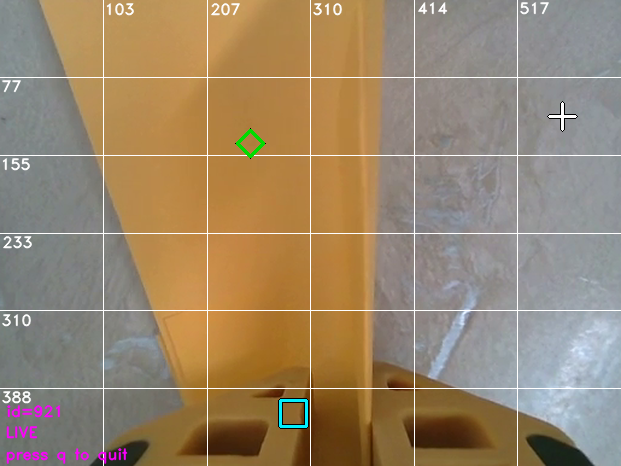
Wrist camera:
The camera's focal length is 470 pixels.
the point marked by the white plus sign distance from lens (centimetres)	11.7
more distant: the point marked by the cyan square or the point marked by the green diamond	point marked by the green diamond
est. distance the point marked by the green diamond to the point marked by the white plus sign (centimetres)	8.0
